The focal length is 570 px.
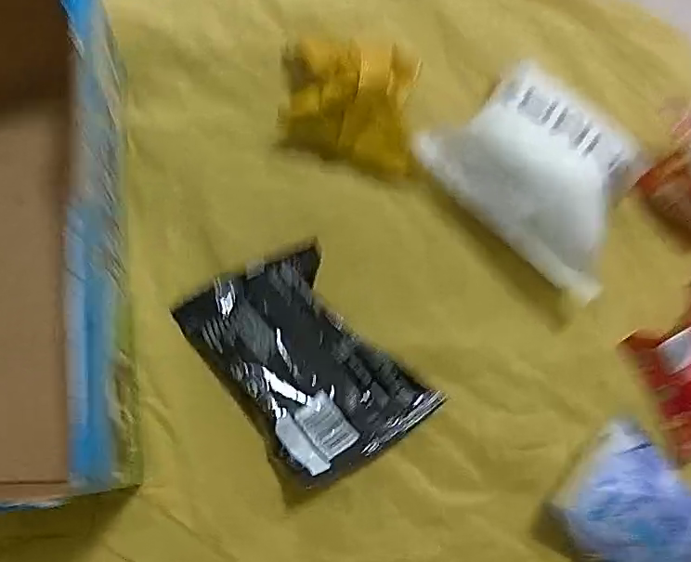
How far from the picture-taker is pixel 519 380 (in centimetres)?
28.6

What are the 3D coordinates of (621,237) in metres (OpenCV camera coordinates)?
(0.172, -0.036, 0.329)

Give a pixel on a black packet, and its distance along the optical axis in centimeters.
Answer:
(307,366), 26.7 centimeters

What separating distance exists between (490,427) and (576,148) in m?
0.173

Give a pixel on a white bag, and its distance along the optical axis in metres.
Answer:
(536,170), 0.305 metres

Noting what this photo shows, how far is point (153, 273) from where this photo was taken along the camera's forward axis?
28.1 cm

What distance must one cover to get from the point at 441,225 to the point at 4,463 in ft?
0.856

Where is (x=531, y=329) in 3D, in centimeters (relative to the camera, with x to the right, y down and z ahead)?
(10.1, 2.2, 29.7)

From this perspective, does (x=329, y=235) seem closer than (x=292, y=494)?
No

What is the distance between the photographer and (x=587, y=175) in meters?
0.310

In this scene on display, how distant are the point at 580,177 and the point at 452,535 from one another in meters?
0.210

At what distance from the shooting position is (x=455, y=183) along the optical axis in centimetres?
29.7

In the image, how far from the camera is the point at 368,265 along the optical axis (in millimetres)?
297

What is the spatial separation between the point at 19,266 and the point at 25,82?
123mm

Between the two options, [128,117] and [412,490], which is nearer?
[412,490]

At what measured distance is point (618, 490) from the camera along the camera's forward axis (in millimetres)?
257

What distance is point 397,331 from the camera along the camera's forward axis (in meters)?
0.286

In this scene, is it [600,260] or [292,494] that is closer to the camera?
[292,494]

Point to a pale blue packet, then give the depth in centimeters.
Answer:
[632, 525], 25.2 centimeters

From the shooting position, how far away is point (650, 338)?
30.7 centimetres
